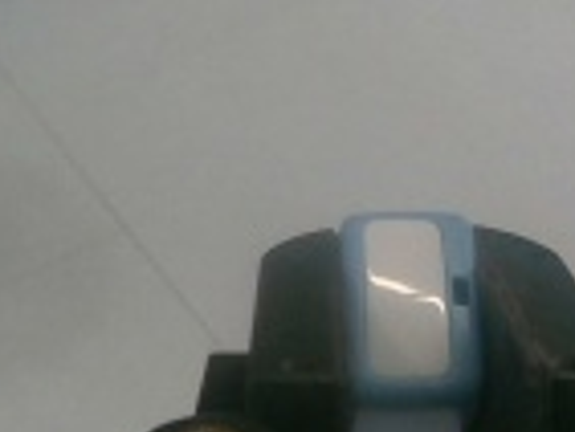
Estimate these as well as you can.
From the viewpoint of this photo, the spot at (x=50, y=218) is 0.301 metres away.
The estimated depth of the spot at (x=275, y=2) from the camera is 0.395 metres.
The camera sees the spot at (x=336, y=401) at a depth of 0.075 metres.
